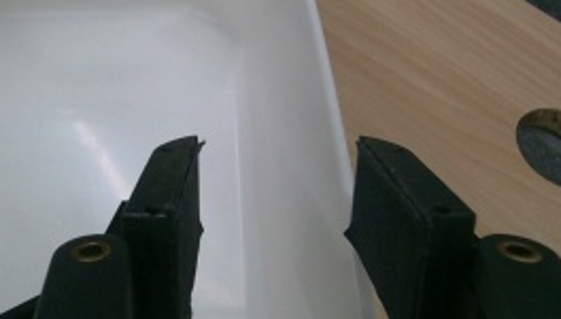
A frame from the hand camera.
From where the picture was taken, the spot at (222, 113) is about 238mm away.
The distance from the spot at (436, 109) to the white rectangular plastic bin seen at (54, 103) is 204mm.
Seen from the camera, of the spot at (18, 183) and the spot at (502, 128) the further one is the spot at (502, 128).
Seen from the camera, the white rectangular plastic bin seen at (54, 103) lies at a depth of 228mm.
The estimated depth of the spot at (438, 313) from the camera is 77mm.
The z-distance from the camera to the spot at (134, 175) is 216mm.
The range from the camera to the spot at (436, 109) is 258mm.
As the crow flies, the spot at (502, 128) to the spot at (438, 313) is 207mm.
